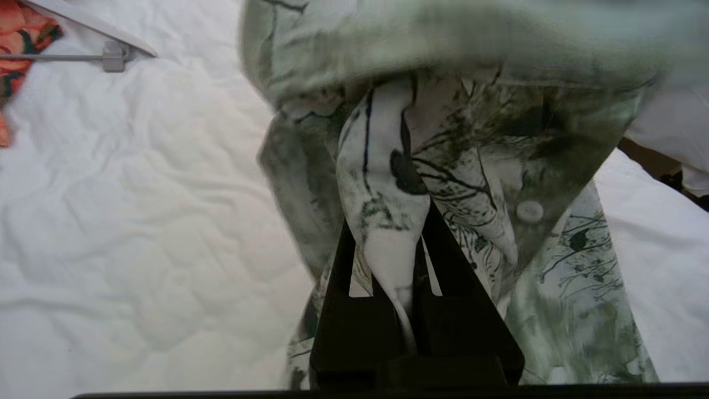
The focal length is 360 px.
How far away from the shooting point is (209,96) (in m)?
0.545

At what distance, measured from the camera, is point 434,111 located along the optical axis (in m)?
0.110

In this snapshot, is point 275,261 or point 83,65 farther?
point 83,65

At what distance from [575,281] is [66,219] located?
21.44 inches

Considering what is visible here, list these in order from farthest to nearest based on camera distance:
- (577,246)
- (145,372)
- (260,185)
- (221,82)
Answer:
1. (221,82)
2. (260,185)
3. (145,372)
4. (577,246)

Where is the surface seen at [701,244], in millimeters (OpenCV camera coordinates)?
(451, 54, 458)

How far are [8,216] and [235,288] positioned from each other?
294mm

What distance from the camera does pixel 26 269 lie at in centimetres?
39.1

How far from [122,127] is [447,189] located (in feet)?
1.742

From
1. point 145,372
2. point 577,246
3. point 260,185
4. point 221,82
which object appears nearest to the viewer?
point 577,246

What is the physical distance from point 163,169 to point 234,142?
99 mm

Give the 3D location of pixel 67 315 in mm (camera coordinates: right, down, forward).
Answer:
(-300, 118, 368)

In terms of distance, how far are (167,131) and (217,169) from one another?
0.105 m

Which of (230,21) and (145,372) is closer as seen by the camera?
(145,372)

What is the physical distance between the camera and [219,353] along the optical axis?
0.356m

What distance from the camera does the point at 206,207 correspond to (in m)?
0.447

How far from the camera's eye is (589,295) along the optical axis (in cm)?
28.4

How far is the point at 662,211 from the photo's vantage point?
476mm

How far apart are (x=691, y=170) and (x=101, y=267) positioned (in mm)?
1272

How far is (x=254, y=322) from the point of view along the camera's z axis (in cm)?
37.4

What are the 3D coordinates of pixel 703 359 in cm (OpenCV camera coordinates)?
(38.2, 17.2, 38.6)

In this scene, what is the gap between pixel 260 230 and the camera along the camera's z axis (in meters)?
0.434

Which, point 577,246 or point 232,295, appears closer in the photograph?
point 577,246
